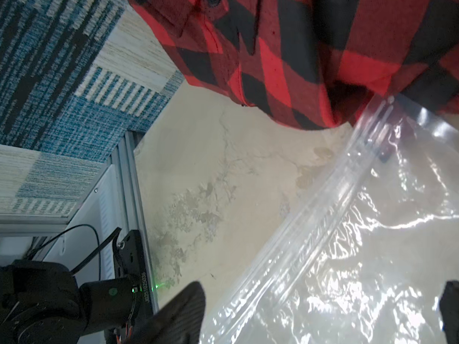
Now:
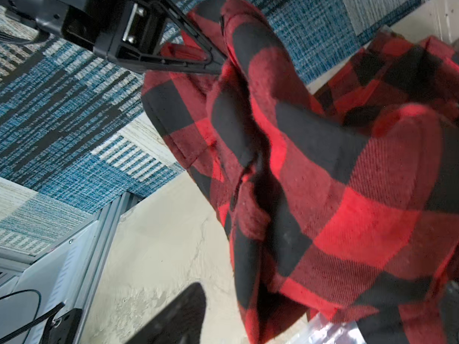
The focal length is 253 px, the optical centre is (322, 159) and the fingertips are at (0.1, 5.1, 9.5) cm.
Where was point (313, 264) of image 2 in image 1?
[368, 9]
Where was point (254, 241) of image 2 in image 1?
[307, 7]
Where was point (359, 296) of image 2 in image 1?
[412, 41]
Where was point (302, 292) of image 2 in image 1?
[359, 64]
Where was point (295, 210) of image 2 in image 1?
out of view
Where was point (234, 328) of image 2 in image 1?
[287, 174]
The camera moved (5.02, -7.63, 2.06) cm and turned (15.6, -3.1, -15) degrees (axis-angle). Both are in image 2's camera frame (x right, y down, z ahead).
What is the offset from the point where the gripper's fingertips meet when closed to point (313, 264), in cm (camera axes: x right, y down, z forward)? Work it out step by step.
In image 1: (368, 9)
Lens distortion: small, but non-square pixels can throw off triangulation
Estimated depth ≈ 13.0 cm
Right of the camera ≈ -0.5 cm
Down from the camera ≈ 5.1 cm
From the fingertips = (right, down, depth) - fingertips = (-0.5, 5.1, 13.0) - (0.1, 5.1, 9.5) = (-0.6, 0.0, 3.5) cm
Between the fingers? no
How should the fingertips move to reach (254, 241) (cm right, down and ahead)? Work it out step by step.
In image 1: (307, 7)
Lens distortion: small, but non-square pixels can throw off triangulation
Estimated depth ≈ 13.0 cm
Right of the camera ≈ -3.5 cm
Down from the camera ≈ 4.0 cm
From the fingertips = (right, down, depth) - fingertips = (-3.5, 4.0, 13.0) - (0.1, 5.1, 9.5) = (-3.6, -1.1, 3.5) cm
Between the fingers? no
